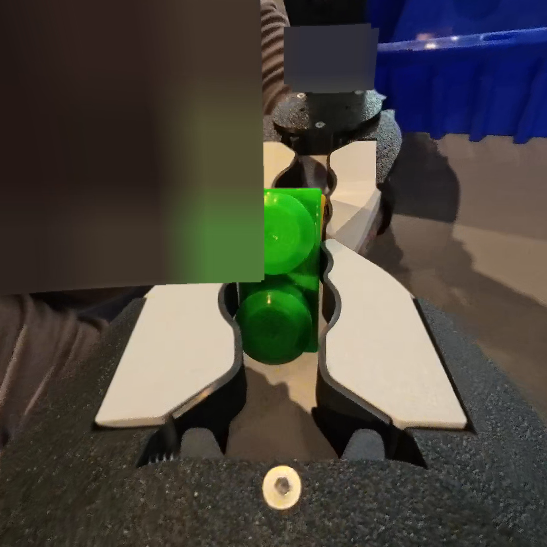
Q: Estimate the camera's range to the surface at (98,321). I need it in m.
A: Around 0.28 m.
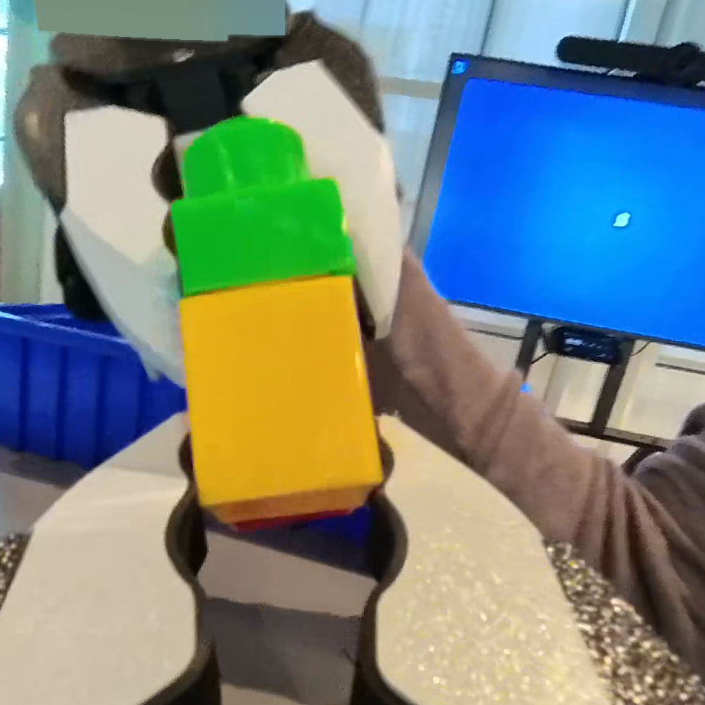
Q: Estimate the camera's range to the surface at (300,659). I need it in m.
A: Around 0.26 m.
